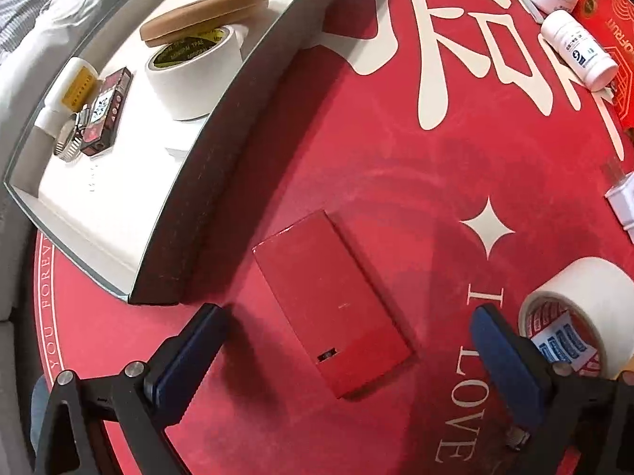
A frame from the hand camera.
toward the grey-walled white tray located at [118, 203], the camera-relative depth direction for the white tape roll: farther
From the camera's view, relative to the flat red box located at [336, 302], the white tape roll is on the right.
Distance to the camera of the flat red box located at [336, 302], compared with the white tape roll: farther.
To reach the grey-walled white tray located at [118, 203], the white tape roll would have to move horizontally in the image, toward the left.
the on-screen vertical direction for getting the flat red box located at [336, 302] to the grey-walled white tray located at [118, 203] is up
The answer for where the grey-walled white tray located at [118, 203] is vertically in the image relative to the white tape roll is up.
